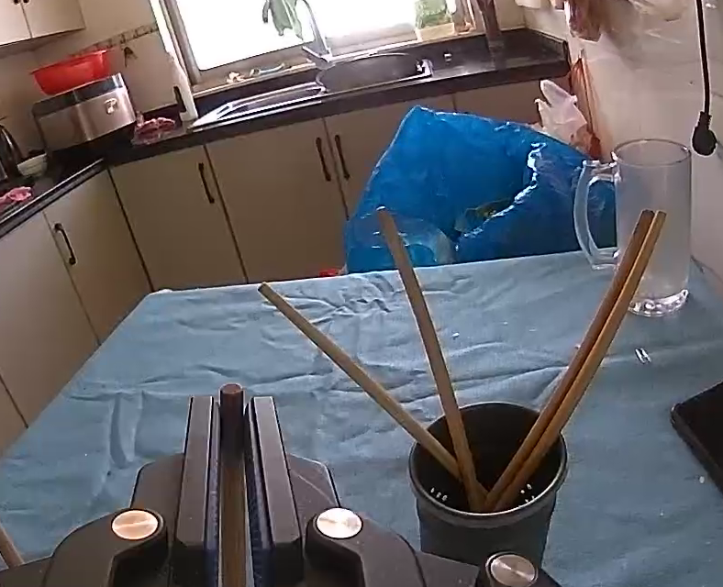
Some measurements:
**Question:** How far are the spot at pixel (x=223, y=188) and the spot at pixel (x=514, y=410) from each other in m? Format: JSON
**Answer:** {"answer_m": 1.48}

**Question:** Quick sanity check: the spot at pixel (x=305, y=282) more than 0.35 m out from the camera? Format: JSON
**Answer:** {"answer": true}

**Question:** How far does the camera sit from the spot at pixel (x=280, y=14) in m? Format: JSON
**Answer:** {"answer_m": 1.70}

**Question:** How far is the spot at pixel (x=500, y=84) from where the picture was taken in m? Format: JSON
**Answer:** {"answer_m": 1.42}

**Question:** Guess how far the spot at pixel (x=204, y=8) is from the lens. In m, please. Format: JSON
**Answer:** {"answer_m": 1.97}

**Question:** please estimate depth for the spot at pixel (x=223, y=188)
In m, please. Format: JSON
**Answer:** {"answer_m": 1.64}

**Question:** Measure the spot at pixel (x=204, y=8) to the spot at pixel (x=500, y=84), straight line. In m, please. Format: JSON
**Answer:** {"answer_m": 1.27}

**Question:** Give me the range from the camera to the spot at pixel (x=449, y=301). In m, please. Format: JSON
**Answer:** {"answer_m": 0.60}

